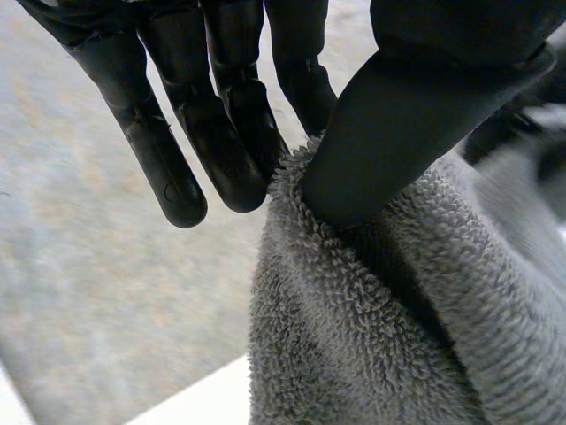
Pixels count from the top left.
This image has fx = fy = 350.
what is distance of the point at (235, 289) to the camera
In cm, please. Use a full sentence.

Measured from the camera, the point at (235, 289) is 70.3 centimeters away.

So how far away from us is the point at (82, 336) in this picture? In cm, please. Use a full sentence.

The point at (82, 336) lies at roughly 62.8 centimeters from the camera.

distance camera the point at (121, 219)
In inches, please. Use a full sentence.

From where the picture was taken, the point at (121, 219) is about 25.4 inches away.

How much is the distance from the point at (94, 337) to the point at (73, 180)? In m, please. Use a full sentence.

The actual distance between the point at (94, 337) and the point at (73, 180) is close to 0.290 meters.

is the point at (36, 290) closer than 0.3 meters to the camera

No.

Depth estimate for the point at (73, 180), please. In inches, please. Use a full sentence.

Seen from the camera, the point at (73, 180) lies at a depth of 24.5 inches.

